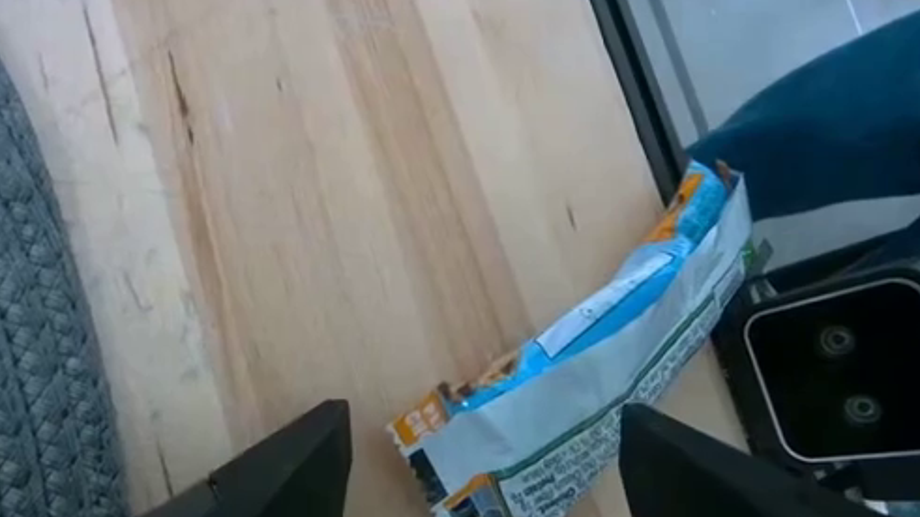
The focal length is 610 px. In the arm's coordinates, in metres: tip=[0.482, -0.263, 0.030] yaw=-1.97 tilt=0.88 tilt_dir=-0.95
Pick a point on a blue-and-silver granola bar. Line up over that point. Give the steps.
Blue-and-silver granola bar: pixel (593, 384)
Where the gripper would land: (484, 429)
Offset right in the picture ≈ 0.020 m
Offset up in the picture ≈ 0.009 m
Picture right, in the arm's axes = (cos(yaw), sin(yaw)) = (cos(-1.97), sin(-1.97)) = (-0.389, -0.921)
Picture up, in the arm's axes = (-sin(yaw), cos(yaw)) = (0.921, -0.389)
Move = offset right × picture right + offset up × picture up = 0.020 × (-0.389, -0.921) + 0.009 × (0.921, -0.389) = (0.001, -0.022) m
Goal = tip + move = (0.482, -0.263) + (0.001, -0.022) = (0.483, -0.285) m
Distance to move = √(0.001² + (-0.022)²) = 0.022 m
Lined up to begin with (within 0.02 m)? 0.022 ≥ 0.02, so no
